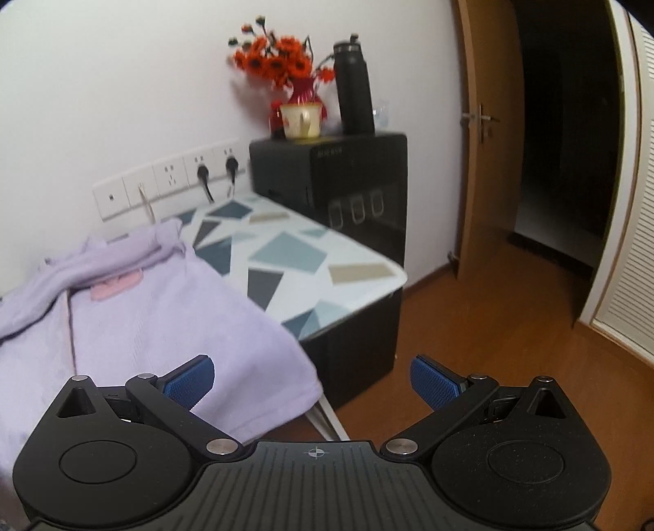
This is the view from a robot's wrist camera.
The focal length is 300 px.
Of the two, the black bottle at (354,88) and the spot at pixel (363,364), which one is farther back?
the spot at pixel (363,364)
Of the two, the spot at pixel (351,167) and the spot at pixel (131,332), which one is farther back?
the spot at pixel (351,167)
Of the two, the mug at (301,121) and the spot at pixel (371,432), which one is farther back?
the spot at pixel (371,432)
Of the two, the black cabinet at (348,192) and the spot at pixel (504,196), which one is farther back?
the spot at pixel (504,196)
